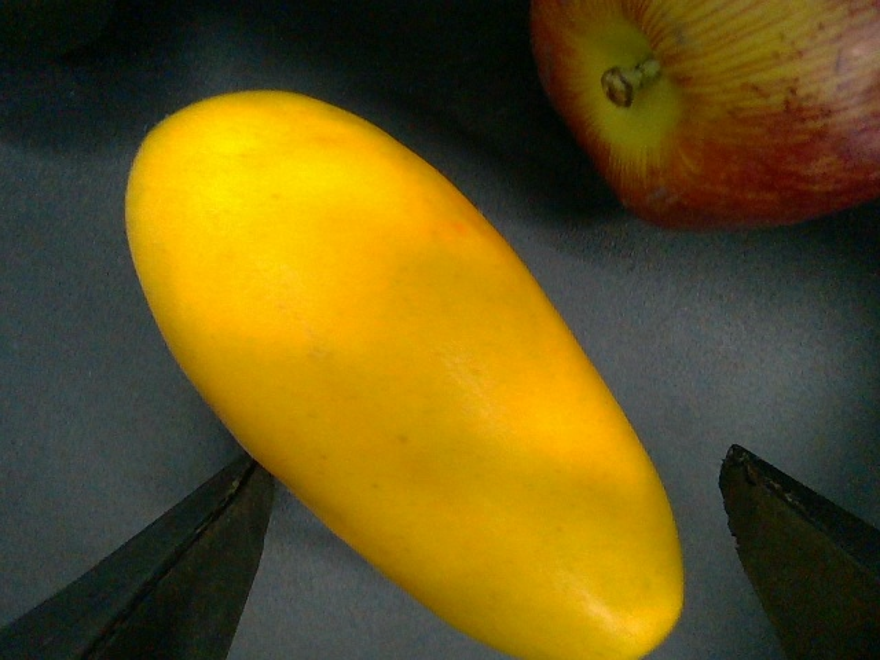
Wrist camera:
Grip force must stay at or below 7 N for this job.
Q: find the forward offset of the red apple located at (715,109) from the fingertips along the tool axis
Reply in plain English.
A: 7mm or so.
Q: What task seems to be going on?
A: Grasping or placing a yellow object
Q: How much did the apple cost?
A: Can't tell from the photo
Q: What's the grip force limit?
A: The grip force limit is 7 N.
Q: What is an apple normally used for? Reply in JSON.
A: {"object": "apple", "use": "eating"}
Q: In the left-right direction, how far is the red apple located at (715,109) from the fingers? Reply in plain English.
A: For the red apple located at (715,109): 31mm to the right.
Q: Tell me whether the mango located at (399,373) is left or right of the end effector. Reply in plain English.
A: Left, I think.
